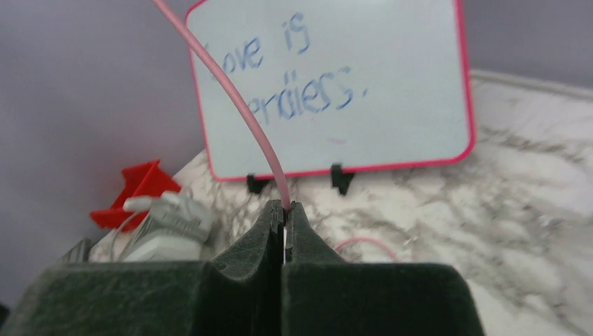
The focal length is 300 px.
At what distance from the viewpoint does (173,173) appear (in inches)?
29.43

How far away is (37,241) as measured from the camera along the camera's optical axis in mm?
674

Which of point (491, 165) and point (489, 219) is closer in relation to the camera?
point (489, 219)

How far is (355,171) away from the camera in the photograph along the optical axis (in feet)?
1.24

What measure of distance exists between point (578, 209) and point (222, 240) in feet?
1.38

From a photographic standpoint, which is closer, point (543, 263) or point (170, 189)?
point (543, 263)

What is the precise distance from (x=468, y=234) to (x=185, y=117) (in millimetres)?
631

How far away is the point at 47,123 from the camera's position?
0.59 meters

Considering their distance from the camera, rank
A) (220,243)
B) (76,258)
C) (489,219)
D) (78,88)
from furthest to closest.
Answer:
(76,258), (78,88), (220,243), (489,219)

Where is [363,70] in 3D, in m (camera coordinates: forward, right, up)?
(0.348, 0.075, 0.114)

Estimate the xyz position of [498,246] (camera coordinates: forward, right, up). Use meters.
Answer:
(0.268, 0.179, -0.068)

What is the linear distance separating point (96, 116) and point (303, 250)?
69.8 cm

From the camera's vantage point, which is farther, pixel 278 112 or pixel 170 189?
pixel 170 189

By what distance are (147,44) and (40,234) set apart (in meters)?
0.49

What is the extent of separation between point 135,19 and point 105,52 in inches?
3.44

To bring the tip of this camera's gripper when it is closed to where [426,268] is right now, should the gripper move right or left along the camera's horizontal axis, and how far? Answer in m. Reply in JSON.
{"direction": "right", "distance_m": 0.019}

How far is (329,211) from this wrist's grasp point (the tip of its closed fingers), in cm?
25.0

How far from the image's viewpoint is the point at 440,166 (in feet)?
1.15

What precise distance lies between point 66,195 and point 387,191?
68.5 cm

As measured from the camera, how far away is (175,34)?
2.078ft

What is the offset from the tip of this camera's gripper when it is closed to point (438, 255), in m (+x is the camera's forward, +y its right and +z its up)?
(0.141, 0.140, -0.063)

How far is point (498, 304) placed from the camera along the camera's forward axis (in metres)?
0.24

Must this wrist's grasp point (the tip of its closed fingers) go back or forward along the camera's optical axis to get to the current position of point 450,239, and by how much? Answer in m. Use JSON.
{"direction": "forward", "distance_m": 0.143}

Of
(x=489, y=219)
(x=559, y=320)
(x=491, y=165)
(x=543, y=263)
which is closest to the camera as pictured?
(x=559, y=320)

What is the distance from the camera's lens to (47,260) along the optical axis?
2.305 feet

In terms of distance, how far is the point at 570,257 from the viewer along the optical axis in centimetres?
23.7

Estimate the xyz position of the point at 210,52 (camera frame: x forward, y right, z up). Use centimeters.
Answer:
(49.4, -14.3, 19.1)
